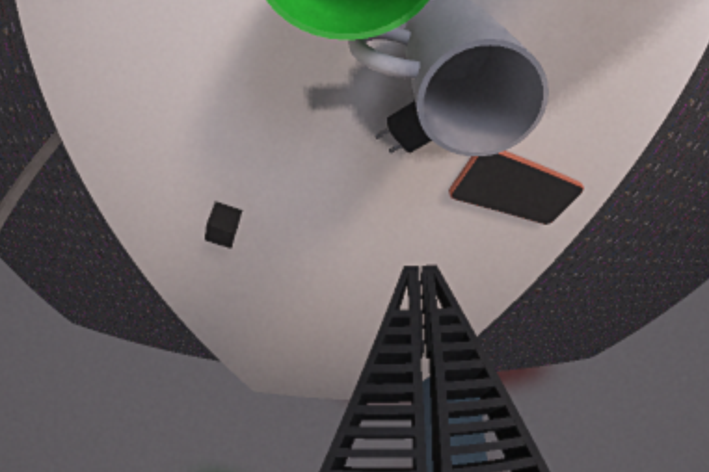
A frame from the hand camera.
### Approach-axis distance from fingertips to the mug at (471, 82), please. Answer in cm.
15.2

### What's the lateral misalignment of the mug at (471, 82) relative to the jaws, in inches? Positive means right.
2.0

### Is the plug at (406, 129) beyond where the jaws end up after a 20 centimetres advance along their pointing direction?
nope

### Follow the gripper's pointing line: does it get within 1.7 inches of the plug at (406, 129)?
yep

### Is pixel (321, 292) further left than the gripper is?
yep

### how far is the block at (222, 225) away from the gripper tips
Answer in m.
0.268

